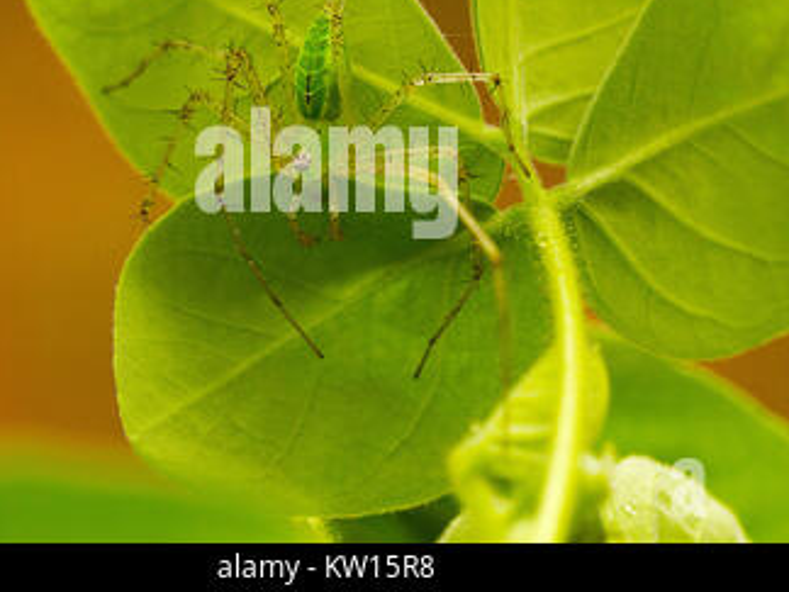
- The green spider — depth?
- about 18.1 cm
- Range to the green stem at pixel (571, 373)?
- about 12.9 cm
